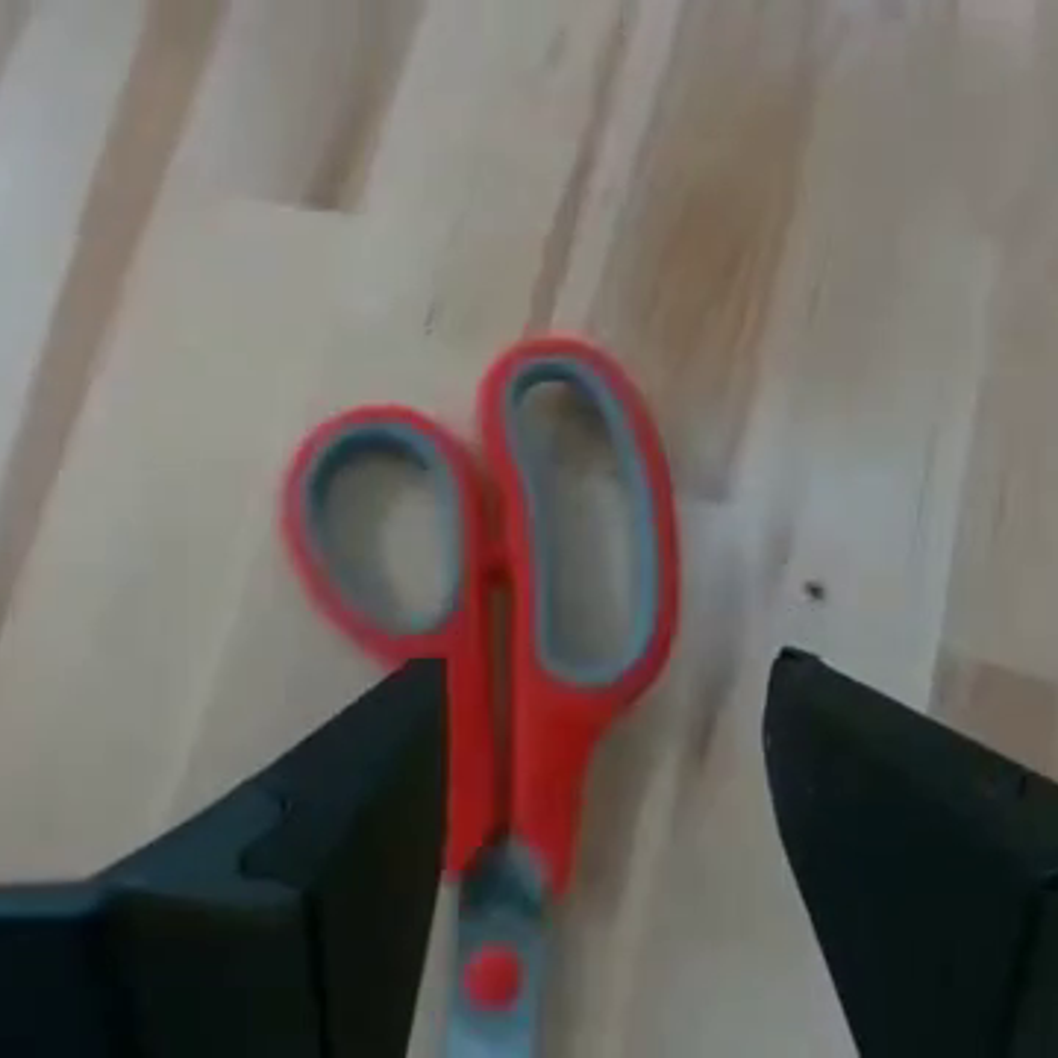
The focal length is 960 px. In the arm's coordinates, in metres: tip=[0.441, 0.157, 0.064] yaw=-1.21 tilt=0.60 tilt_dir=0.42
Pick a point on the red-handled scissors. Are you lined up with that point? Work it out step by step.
Red-handled scissors: at (512, 792)
Going straight down, the gripper lands at: (607, 730)
Gap right in the picture ~ -0.017 m
Gap up in the picture ~ -0.011 m
Picture right, in the arm's axes = (cos(yaw), sin(yaw)) = (cos(-1.21), sin(-1.21)) = (0.353, -0.936)
Picture up, in the arm's axes = (-sin(yaw), cos(yaw)) = (0.936, 0.353)
Move = gap right * picture right + gap up * picture up = -0.017 * (0.353, -0.936) + (-0.011) * (0.936, 0.353) = (-0.016, 0.012) m
Target = tip + move = (0.441, 0.157) + (-0.016, 0.012) = (0.425, 0.169) m
Length of the move = sqrt((-0.016)**2 + 0.012**2) = 0.02000 m
Lined up (within 0.02 m)? 0.02000 >= 0.02, so no
